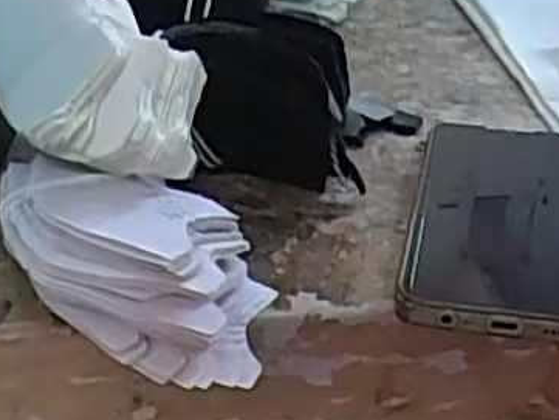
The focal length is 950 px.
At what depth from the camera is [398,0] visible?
674 mm

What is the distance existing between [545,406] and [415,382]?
0.054 m

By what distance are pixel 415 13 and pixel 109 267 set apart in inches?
15.95

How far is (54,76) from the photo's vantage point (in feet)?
1.195

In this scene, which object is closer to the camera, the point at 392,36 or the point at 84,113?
the point at 84,113

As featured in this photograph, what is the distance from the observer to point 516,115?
0.499 m

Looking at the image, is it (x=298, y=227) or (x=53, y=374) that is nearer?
(x=53, y=374)

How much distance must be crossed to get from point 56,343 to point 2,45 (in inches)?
5.15

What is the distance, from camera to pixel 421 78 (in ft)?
1.785

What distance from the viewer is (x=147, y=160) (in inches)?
13.12

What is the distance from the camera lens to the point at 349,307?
337 mm

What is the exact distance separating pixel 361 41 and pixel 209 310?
0.336m

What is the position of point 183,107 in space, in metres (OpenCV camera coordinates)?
(-0.033, -0.036, 0.338)

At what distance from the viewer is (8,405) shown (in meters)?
0.337

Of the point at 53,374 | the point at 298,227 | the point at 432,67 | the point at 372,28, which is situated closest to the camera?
the point at 53,374

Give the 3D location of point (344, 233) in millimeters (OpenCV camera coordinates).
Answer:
(26, 9, 381)

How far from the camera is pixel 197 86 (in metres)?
0.348

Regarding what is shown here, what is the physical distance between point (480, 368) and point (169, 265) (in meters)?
0.125

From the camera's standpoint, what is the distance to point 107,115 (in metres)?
0.338

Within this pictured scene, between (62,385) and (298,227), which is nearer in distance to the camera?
(62,385)

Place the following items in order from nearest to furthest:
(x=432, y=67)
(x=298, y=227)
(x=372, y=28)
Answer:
(x=298, y=227)
(x=432, y=67)
(x=372, y=28)

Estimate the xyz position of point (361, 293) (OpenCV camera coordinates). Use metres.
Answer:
(0.030, 0.030, 0.343)

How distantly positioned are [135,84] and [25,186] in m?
0.060
